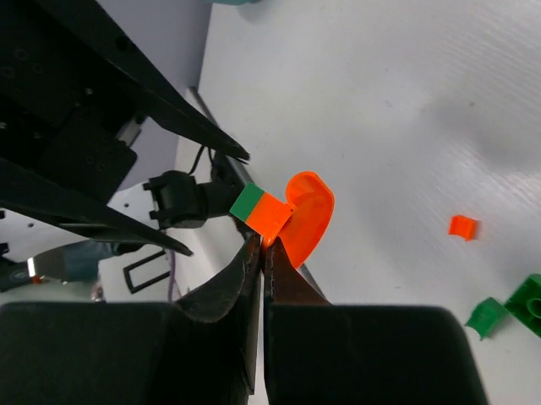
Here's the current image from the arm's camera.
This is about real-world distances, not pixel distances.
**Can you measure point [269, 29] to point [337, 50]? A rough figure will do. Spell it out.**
Six inches

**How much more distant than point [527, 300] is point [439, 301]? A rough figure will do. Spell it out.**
Three inches

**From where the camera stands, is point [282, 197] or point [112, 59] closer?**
Point [112, 59]

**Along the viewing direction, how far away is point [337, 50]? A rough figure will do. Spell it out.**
Fourteen inches

